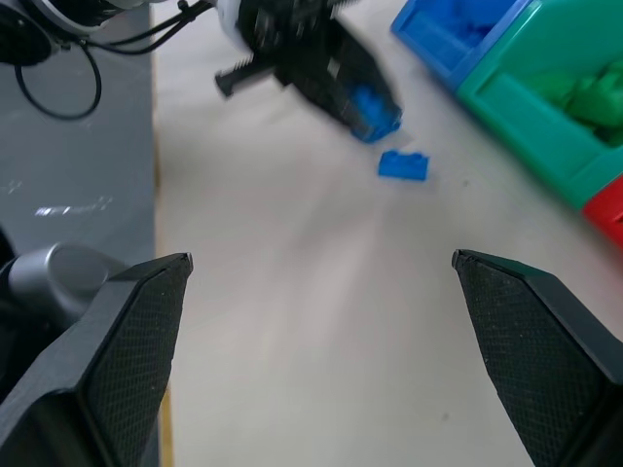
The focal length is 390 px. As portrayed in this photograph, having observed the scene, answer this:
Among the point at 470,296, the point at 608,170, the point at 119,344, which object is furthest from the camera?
the point at 608,170

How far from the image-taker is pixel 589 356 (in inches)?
2.29

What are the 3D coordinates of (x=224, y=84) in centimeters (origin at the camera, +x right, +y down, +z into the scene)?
(-4.7, -8.5, 22.1)

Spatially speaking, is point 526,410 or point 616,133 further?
point 616,133

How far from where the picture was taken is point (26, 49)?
0.966 feet

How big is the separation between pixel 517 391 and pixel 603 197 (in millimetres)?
153

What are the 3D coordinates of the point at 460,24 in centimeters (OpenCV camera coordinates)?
(13.6, -18.1, 33.3)

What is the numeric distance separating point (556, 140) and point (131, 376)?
0.23m

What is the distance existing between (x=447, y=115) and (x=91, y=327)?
290 mm

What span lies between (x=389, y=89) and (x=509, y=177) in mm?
94

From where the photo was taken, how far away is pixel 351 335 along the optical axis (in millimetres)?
188

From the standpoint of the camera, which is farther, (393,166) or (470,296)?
(393,166)

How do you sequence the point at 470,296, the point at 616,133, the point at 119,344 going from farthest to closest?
the point at 616,133
the point at 470,296
the point at 119,344

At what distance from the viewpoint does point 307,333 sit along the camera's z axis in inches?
7.54

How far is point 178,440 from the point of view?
6.41 inches

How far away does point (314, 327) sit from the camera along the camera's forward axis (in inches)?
7.60

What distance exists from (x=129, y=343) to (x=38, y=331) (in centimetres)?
36.8

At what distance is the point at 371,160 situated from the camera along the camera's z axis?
270 mm

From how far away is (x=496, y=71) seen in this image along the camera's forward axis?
24.3 centimetres

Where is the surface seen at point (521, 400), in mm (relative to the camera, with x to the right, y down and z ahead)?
(41, 32, 73)

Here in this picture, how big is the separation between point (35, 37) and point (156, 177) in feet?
0.47

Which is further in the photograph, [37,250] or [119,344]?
[37,250]

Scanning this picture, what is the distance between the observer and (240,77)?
0.727ft
